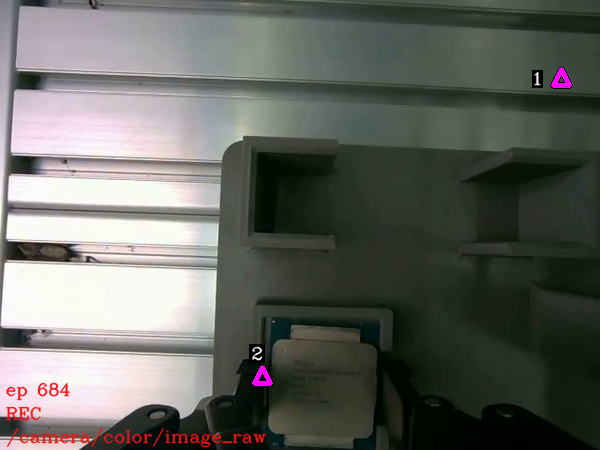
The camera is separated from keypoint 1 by 18 cm.
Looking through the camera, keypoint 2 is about 14 cm away.
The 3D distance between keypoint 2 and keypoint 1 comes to 19 cm.
